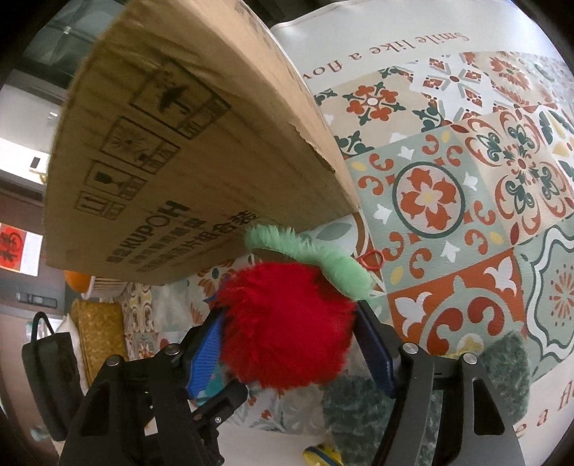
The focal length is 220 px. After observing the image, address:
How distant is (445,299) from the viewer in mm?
105

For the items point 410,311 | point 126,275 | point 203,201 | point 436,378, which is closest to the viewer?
point 436,378

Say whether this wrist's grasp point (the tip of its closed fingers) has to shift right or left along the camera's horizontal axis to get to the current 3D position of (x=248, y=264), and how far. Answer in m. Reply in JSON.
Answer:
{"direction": "left", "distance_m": 0.034}

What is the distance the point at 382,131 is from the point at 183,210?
0.148 metres

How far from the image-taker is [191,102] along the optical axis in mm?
44

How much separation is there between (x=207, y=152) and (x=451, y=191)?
14.0 centimetres

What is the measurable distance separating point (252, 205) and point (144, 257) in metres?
0.097

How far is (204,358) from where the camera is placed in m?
0.079

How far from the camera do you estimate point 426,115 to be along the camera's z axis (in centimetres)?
12.6

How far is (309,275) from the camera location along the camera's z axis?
4.01 inches

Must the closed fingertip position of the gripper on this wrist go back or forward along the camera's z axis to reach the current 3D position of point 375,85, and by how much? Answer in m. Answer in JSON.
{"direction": "forward", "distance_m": 0.022}

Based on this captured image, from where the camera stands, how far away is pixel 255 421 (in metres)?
0.147

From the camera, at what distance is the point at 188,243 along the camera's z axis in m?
0.129

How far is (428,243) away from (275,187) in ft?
0.317

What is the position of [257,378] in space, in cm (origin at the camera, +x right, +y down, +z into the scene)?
(-1.6, 6.5, 9.5)

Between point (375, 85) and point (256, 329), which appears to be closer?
point (256, 329)

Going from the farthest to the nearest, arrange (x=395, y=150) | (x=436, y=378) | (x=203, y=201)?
(x=395, y=150) → (x=203, y=201) → (x=436, y=378)

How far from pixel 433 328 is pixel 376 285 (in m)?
0.046

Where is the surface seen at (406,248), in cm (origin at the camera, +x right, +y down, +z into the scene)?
(7.1, 0.1, 12.2)

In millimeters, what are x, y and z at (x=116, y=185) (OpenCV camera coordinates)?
(-66, -23, 62)

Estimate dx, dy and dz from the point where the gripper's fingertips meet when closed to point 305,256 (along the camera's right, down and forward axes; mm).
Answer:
(6, -32, -21)

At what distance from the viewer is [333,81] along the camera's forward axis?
17.4 centimetres

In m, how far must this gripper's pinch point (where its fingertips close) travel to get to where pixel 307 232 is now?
0.055

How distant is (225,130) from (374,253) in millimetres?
111

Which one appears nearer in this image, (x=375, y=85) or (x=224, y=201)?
(x=224, y=201)

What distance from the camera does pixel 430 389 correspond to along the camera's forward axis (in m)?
0.048

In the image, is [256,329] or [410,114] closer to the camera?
[256,329]
